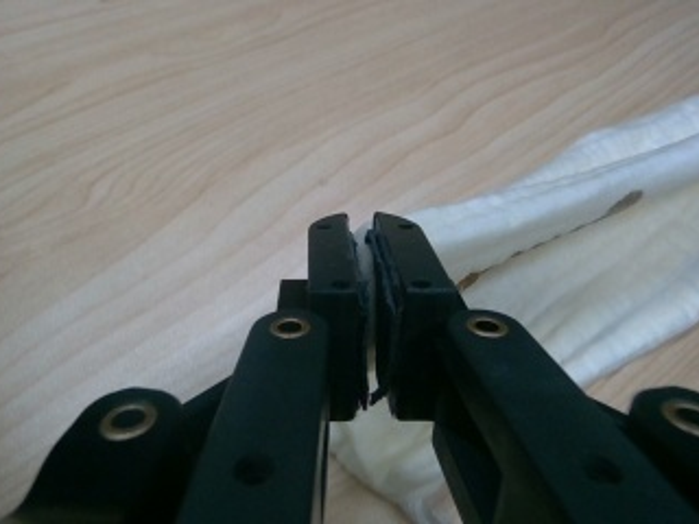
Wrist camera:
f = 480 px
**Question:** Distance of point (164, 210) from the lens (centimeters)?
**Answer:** 18.5 centimeters.

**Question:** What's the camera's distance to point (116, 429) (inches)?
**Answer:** 2.3 inches.

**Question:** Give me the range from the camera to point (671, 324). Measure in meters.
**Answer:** 0.175 meters.

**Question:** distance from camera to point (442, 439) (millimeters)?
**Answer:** 78 millimeters.

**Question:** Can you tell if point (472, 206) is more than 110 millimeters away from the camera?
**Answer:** Yes.

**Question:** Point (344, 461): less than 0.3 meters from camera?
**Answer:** Yes.

